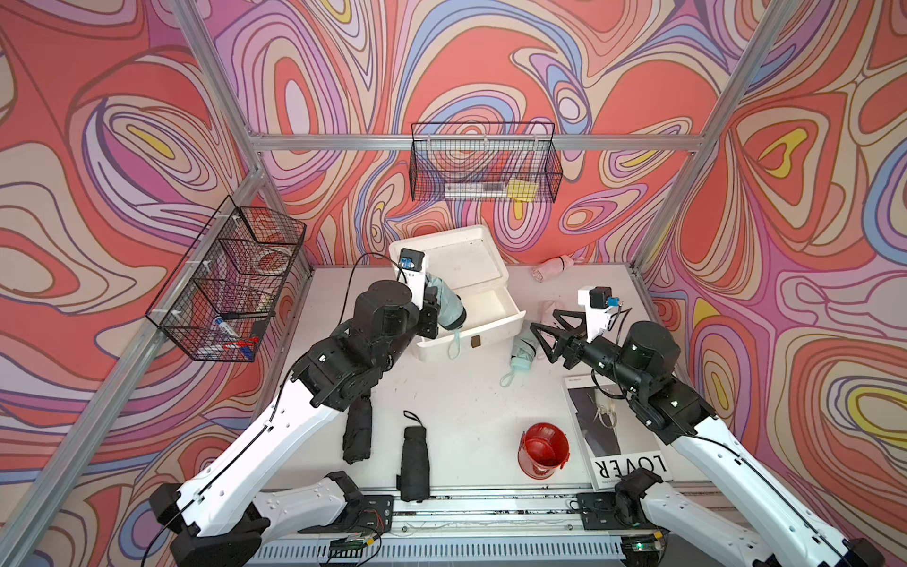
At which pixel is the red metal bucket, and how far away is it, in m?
(544, 448), 0.833 m
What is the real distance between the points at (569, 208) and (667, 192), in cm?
28.4
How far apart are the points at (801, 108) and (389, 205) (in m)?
0.975
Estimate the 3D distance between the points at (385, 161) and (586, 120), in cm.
55.0
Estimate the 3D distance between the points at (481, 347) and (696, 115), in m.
0.801
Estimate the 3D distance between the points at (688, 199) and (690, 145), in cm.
15.5
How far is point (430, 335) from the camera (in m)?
0.570
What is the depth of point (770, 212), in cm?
73.6
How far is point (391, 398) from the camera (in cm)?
92.7
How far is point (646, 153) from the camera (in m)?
0.964
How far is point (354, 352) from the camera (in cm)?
47.1
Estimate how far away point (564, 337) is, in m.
0.581
